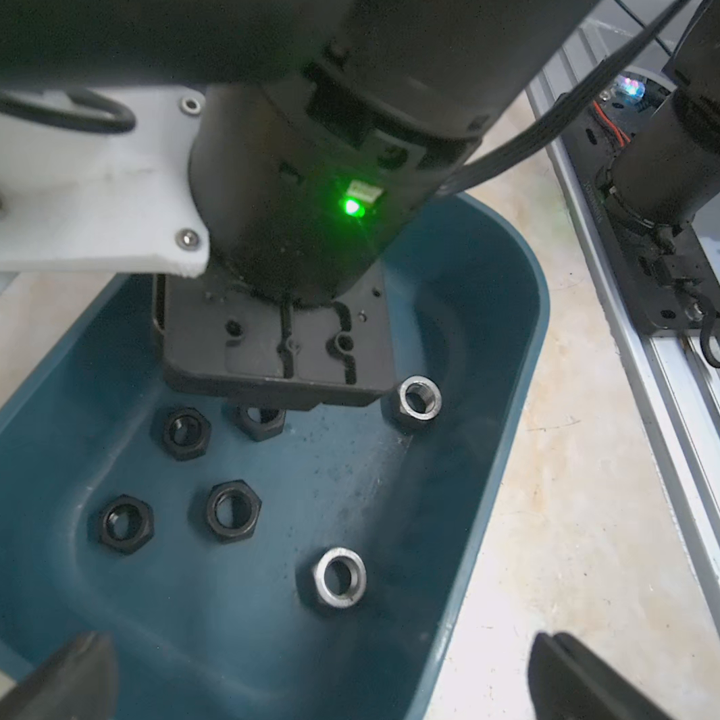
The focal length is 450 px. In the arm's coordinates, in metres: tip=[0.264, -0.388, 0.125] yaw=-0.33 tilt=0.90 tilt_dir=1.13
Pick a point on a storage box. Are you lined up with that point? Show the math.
Storage box: at (204, 633)
Spot straight below the gripper: (272, 627)
Gap right in the picture ≈ -0.028 m
Gap up in the picture ≈ -0.001 m
Picture right, in the arm's axes = (cos(yaw), sin(yaw)) = (cos(-0.33), sin(-0.33)) = (0.946, -0.324)
Picture up, in the arm's axes = (-sin(yaw), cos(yaw)) = (0.324, 0.946)
Move = gap right * picture right + gap up * picture up = -0.028 * (0.946, -0.324) + (-0.001) * (0.324, 0.946) = (-0.027, 0.008) m
New position = tip + move = (0.264, -0.388) + (-0.027, 0.008) = (0.237, -0.380) m
Length of the move = sqrt((-0.027)^2 + 0.008^2) = 0.028 m
Lined up (within 0.02 m)? 0.028 >= 0.02, so no
